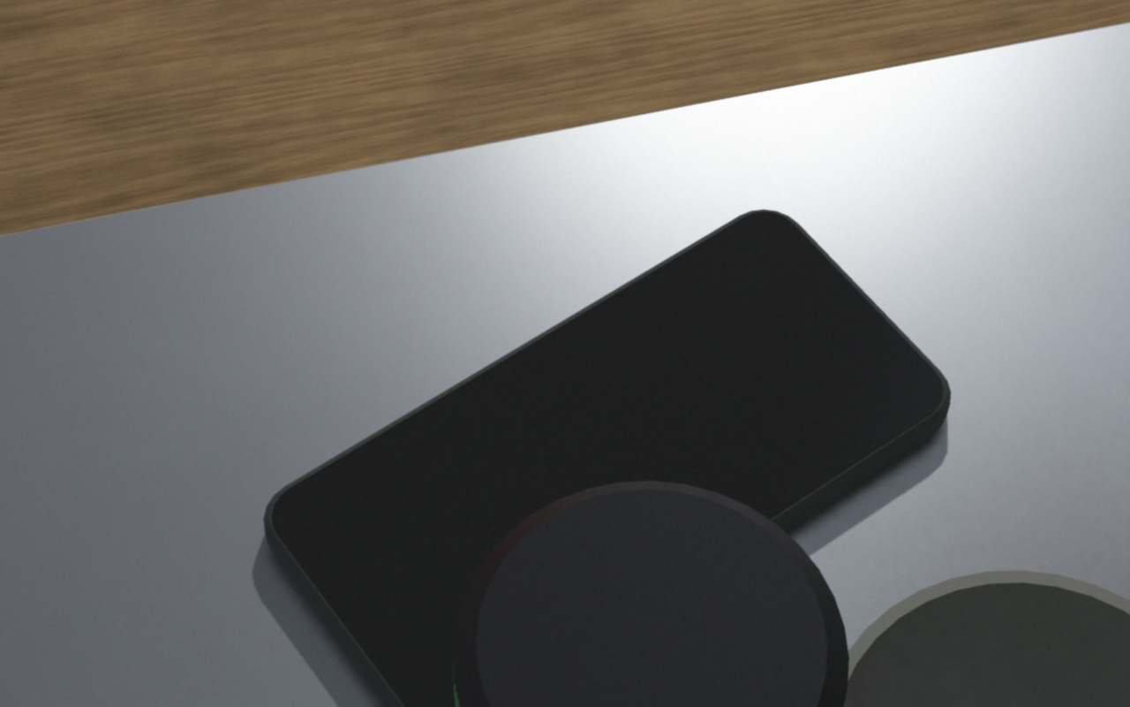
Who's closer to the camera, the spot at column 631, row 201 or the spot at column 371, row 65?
Comparing the spot at column 631, row 201 with the spot at column 371, row 65, the nearer to the camera is the spot at column 631, row 201.
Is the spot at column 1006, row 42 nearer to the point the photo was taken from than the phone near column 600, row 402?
no
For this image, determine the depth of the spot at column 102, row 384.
The spot at column 102, row 384 has a depth from the camera of 555 millimetres.
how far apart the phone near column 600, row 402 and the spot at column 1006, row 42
The straight-line distance between the phone near column 600, row 402 and the spot at column 1006, row 42 is 958 millimetres.
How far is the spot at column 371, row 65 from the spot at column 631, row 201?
In the real scene, the spot at column 371, row 65 and the spot at column 631, row 201 are separated by 862 millimetres, point to point.
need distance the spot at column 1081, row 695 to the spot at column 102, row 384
The spot at column 1081, row 695 and the spot at column 102, row 384 sit about 237 millimetres from each other.
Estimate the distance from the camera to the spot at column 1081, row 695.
The range from the camera to the spot at column 1081, row 695 is 507 millimetres.
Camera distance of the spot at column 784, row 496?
Relative to the camera, the spot at column 784, row 496 sits at a depth of 530 millimetres.
